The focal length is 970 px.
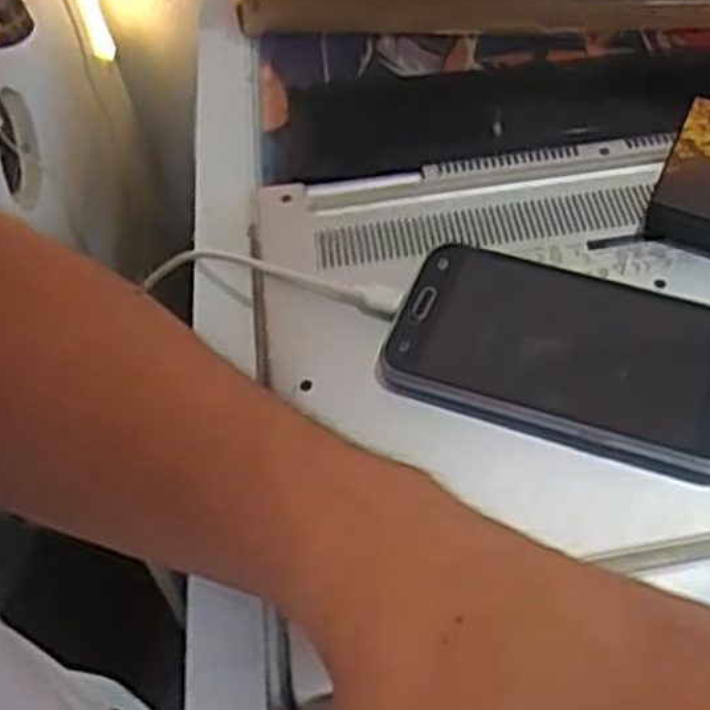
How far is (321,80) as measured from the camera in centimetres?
47.8

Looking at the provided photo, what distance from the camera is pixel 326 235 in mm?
398

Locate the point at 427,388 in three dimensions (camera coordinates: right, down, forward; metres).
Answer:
(0.026, 0.011, 0.347)

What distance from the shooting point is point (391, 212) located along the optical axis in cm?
40.1

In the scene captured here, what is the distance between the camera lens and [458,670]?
0.191 metres

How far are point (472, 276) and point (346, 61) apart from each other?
0.572 feet

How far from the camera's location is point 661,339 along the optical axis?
0.346 metres

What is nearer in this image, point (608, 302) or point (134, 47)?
point (608, 302)

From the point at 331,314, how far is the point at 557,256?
0.302ft

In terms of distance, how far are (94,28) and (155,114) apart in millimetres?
136

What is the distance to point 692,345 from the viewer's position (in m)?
0.342

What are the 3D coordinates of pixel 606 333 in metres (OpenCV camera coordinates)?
(0.092, -0.008, 0.351)

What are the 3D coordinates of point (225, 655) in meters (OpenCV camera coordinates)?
(-0.040, 0.094, 0.329)

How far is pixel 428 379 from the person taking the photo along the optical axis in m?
0.347

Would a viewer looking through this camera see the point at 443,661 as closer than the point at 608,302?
Yes

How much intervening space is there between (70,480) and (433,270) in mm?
152

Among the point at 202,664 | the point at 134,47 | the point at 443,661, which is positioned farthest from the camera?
the point at 134,47

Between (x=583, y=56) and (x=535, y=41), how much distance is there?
2.6 centimetres

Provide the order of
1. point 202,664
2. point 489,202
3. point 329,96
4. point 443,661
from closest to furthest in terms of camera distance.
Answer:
1. point 443,661
2. point 202,664
3. point 489,202
4. point 329,96

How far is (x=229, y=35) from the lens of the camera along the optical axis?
19.48 inches

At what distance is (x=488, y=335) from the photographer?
1.159 feet

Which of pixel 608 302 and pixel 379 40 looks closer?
pixel 608 302
